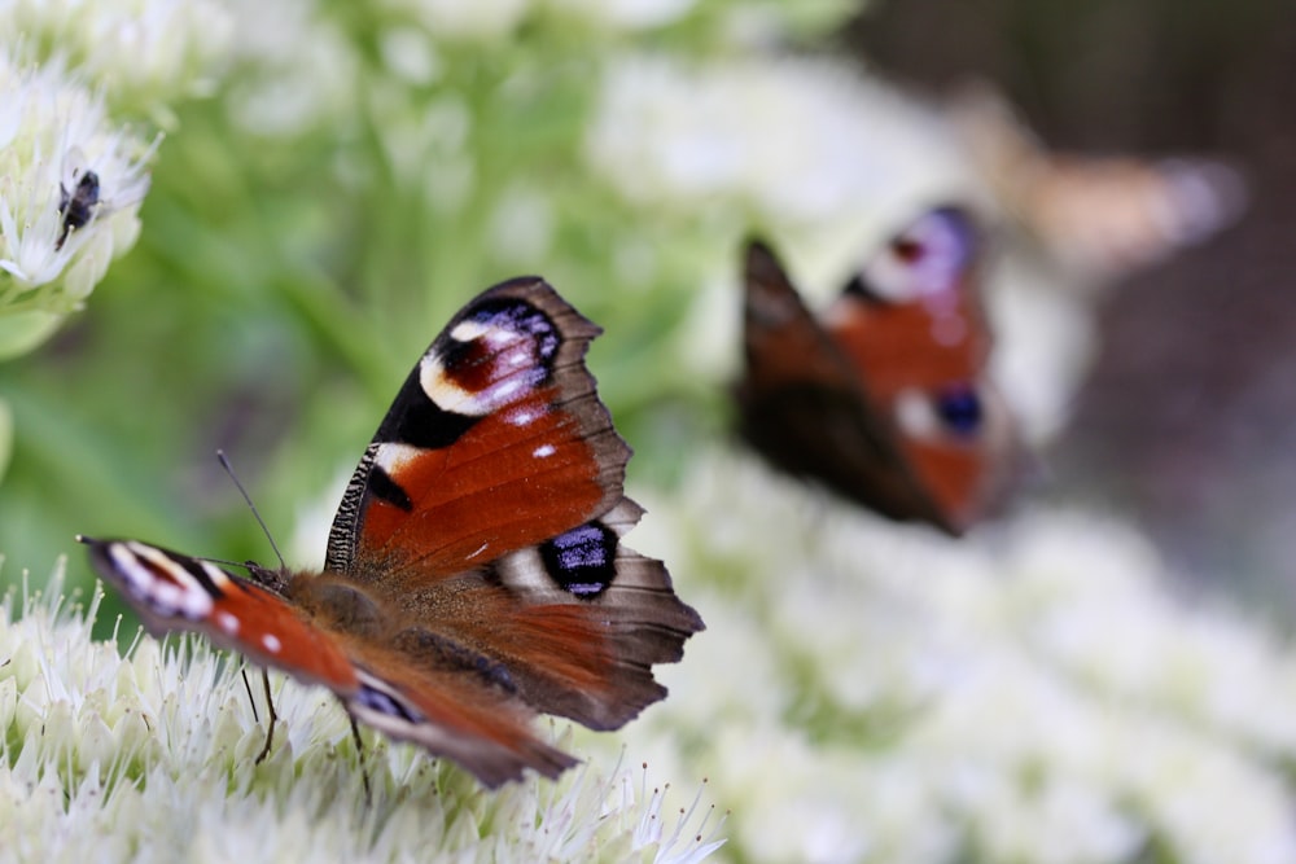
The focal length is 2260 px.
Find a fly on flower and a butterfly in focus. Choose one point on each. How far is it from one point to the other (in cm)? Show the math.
Fly on flower: pixel (77, 196), depth ≈ 15.2 cm
Butterfly in focus: pixel (460, 557), depth ≈ 15.3 cm
Gap across the image ≈ 3.5 cm
Depth gap = 15.3 - 15.2 = 0.1 cm
Total distance = √(gap across the image² + depth gap²) = √(3.5² + 0.1²) = 3.5 cm
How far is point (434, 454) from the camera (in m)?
0.15
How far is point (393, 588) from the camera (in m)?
0.15
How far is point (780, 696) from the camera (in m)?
0.20
